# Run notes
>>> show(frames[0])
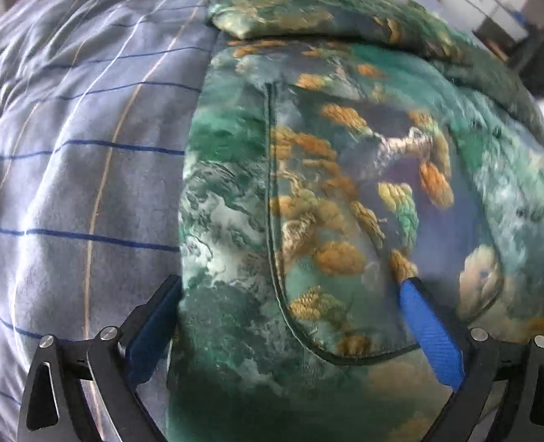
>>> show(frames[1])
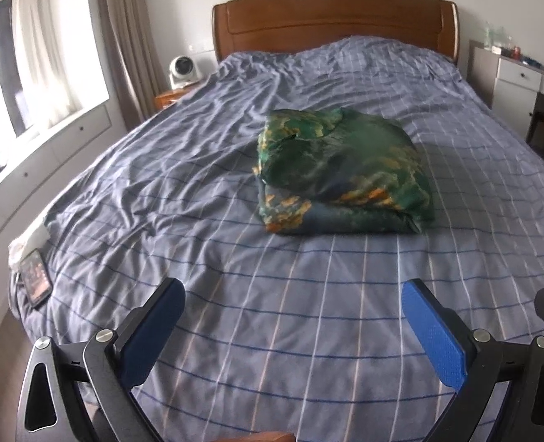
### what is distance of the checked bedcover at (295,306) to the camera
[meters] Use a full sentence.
The checked bedcover at (295,306) sits 0.255 meters from the camera.

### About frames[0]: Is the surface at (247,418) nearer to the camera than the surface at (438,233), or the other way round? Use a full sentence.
When the surface at (438,233) and the surface at (247,418) are compared by distance to the camera, the closer is the surface at (247,418).

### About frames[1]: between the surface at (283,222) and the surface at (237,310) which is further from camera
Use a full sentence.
Comparing the surface at (237,310) and the surface at (283,222), the more distant object is the surface at (283,222).

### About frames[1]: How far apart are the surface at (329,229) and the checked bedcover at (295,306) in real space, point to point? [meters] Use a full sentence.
The estimated distance from the checked bedcover at (295,306) to the surface at (329,229) is 0.114 meters.

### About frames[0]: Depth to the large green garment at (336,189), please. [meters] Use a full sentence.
In camera coordinates, the large green garment at (336,189) has a depth of 0.112 meters.

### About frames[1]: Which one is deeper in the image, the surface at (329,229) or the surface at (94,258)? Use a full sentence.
Between the surface at (94,258) and the surface at (329,229), the more distant from the lens is the surface at (94,258).

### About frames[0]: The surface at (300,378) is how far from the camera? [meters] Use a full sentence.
The camera is separated from the surface at (300,378) by 0.080 meters.

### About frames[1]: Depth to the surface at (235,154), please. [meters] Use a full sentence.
Looking through the camera, the surface at (235,154) is about 0.528 meters away.

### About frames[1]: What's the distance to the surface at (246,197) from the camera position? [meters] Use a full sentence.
The camera sees the surface at (246,197) at a depth of 0.401 meters.

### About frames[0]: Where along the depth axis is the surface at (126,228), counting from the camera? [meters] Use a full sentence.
The surface at (126,228) is at a depth of 0.110 meters.

